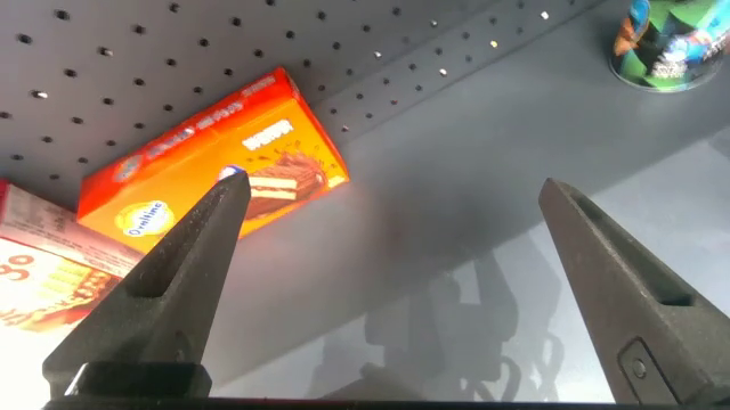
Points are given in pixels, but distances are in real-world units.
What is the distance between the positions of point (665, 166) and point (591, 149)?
4.5 centimetres

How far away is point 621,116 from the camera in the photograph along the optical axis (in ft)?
0.907

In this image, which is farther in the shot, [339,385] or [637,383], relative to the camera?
[339,385]

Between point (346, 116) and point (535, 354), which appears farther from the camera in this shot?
point (346, 116)

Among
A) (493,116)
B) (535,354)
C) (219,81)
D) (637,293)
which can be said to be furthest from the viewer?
(493,116)

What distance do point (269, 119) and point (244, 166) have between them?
4.5cm

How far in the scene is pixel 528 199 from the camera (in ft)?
0.875

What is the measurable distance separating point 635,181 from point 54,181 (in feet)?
1.318

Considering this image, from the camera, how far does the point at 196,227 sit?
9.6 centimetres

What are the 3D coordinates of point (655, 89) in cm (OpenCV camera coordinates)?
(20.9, -8.9, 27.2)

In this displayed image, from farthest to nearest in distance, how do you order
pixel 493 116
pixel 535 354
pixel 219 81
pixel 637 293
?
pixel 493 116, pixel 219 81, pixel 535 354, pixel 637 293

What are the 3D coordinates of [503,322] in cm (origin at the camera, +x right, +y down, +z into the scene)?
(8.4, 6.8, 23.2)

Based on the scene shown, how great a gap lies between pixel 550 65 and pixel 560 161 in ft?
0.325

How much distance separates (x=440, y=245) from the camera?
0.270m

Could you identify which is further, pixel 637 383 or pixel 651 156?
pixel 651 156

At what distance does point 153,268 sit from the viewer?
84 mm

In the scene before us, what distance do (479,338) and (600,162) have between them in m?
0.151

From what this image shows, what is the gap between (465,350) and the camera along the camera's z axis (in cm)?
23.2

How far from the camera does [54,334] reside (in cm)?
31.2

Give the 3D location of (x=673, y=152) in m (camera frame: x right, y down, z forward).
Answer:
(0.206, -0.041, 0.252)

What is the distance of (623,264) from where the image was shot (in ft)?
0.271

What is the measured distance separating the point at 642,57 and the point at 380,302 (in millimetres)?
249

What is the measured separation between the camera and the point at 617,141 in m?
0.268
